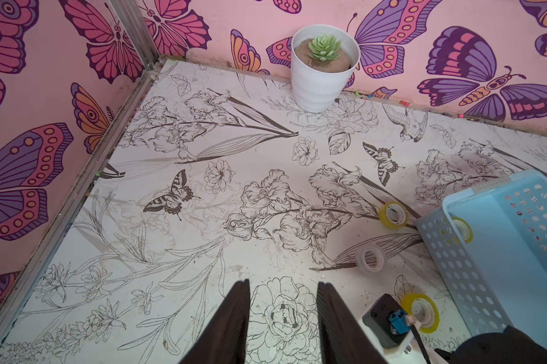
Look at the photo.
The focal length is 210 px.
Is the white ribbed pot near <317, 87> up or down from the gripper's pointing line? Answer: You'd move up.
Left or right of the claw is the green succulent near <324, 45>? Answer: Going by the photo, right.
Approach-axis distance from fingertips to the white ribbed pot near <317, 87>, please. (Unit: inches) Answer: The white ribbed pot near <317, 87>: 13.8 in.
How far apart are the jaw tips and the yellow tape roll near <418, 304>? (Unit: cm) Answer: I'd put it at 34.3 cm.
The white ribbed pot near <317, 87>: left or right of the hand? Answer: From what I can see, right.
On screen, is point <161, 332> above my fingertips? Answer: No.
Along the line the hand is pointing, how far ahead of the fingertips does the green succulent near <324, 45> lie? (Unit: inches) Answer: 14.8 in along the approach axis.
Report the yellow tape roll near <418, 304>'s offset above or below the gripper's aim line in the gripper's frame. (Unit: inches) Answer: It's 9.0 in down in the gripper's frame.
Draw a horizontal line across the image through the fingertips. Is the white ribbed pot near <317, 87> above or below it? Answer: The white ribbed pot near <317, 87> appears above the fingertips in the image.
